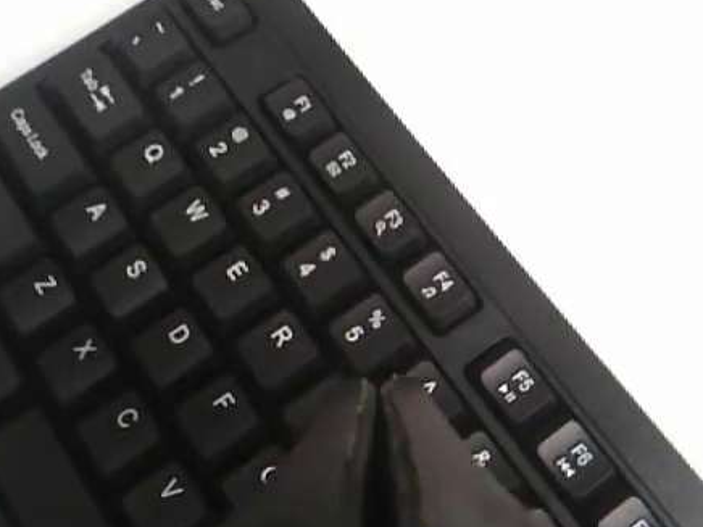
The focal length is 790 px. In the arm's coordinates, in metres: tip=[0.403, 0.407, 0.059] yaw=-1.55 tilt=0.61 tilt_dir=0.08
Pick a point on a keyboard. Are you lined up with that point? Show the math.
Keyboard: at (118, 269)
Where the gripper would land if lowered vertically: (377, 471)
Gap right in the image ≈ -0.060 m
Gap up in the image ≈ 0.044 m
Image right, in the arm's axes = (cos(yaw), sin(yaw)) = (cos(-1.55), sin(-1.55)) = (0.021, -1.000)
Image up, in the arm's axes = (-sin(yaw), cos(yaw)) = (1.000, 0.021)
Move = gap right × image right + gap up × image up = -0.060 × (0.021, -1.000) + 0.044 × (1.000, 0.021) = (0.043, 0.061) m
Target = tip + move = (0.403, 0.407) + (0.043, 0.061) = (0.446, 0.468) m
Length of the move = √(0.043² + 0.061²) = 0.075 m
Lined up (within 0.02 m)? 0.075 ≥ 0.02, so no
